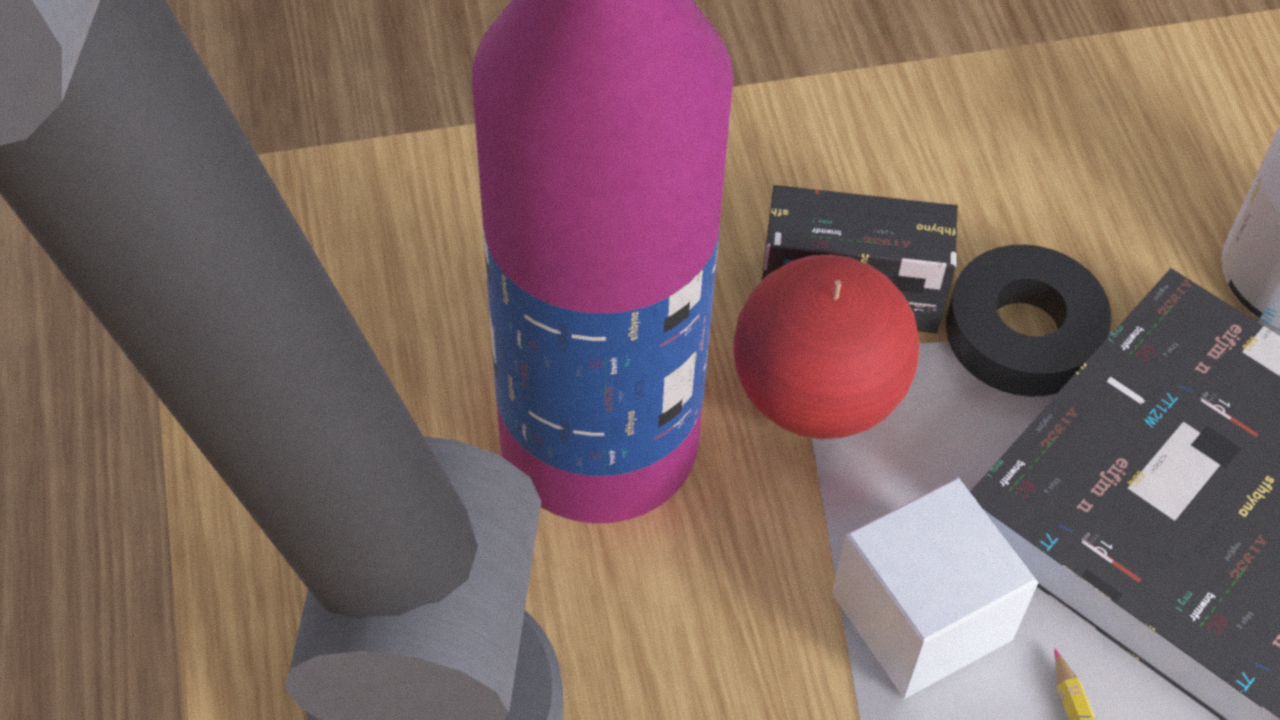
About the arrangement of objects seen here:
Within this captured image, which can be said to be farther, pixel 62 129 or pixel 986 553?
pixel 986 553

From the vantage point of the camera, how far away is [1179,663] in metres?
0.74

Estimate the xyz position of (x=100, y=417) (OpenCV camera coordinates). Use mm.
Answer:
(-509, 54, 1745)

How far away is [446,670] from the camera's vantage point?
23.36 inches

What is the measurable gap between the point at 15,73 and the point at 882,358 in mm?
456

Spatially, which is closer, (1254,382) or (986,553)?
(986,553)

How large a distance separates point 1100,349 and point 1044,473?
71 millimetres

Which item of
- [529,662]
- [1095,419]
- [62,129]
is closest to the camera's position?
[62,129]

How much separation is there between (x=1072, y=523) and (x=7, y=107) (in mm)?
505

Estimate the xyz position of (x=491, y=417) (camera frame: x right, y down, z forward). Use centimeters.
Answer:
(-6.6, 2.5, 81.9)

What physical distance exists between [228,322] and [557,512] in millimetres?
333

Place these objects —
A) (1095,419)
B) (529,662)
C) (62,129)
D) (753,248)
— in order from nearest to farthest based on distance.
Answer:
(62,129) → (529,662) → (1095,419) → (753,248)

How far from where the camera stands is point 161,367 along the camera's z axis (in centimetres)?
48.4

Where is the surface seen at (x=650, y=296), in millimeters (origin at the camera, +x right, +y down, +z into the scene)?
(4, -23, 660)

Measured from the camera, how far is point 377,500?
1.808 ft

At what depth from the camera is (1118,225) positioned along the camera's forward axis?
88.8 cm

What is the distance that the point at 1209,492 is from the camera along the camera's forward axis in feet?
2.53

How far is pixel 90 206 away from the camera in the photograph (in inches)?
16.91

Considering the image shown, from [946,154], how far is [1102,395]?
169 millimetres

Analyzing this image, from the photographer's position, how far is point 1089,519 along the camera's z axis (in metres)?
0.76

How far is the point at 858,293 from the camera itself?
770mm

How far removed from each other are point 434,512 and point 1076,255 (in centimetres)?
41.4

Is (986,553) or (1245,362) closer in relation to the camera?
(986,553)
